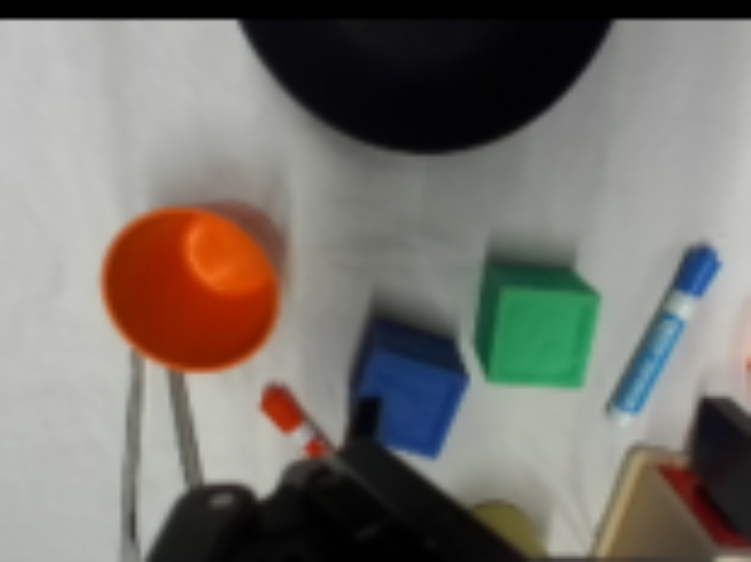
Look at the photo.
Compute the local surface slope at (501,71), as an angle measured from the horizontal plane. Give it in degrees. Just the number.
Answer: 57
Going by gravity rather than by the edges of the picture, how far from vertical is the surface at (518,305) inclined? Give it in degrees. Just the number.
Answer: 87
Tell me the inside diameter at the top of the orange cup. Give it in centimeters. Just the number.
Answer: 7.3
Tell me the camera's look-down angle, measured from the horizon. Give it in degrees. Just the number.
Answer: 75
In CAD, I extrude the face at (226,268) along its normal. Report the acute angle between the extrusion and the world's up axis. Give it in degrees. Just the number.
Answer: 2
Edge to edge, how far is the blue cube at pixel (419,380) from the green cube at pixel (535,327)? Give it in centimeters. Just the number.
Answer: 1.0
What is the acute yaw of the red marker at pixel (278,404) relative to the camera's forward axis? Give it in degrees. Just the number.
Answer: 41
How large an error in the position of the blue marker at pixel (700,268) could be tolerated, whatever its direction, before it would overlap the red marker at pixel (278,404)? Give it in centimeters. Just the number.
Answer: 18.3
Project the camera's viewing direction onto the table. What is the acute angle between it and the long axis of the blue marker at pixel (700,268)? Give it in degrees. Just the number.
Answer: 15
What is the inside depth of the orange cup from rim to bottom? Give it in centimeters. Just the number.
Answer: 7.7
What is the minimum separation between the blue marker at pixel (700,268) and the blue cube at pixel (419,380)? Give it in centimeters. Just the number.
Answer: 10.7
